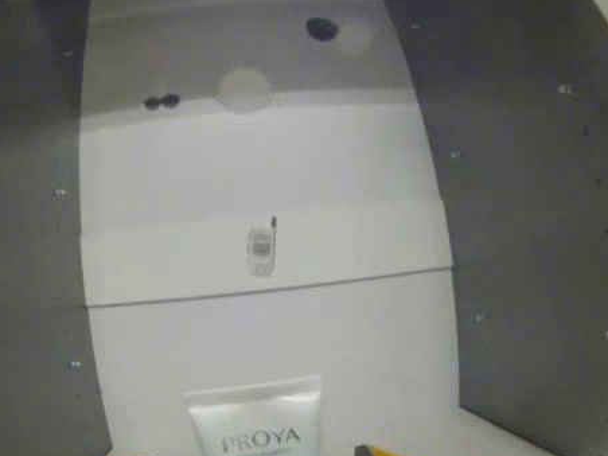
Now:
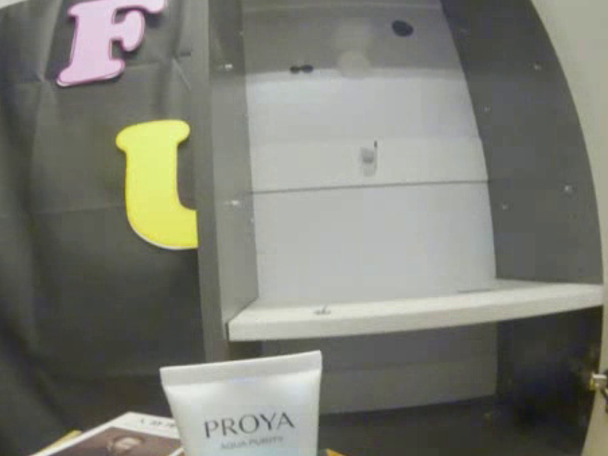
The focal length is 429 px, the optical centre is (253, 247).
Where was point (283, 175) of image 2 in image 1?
[131, 278]
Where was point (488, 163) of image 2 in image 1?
[454, 239]
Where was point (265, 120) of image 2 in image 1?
[106, 190]
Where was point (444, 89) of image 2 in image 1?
[385, 121]
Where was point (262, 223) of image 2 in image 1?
[102, 352]
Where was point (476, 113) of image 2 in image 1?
[436, 159]
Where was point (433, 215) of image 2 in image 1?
[367, 330]
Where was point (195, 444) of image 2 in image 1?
moved
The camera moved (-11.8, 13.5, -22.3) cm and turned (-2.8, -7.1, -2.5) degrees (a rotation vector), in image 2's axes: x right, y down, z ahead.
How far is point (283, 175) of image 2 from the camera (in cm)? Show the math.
Same point in image 1: (131, 278)
Lens distortion: too large to triangulate
Depth: about 64.8 cm
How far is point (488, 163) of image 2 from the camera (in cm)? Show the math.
Same point in image 1: (454, 239)
Lens distortion: too large to triangulate
Depth: about 58.9 cm
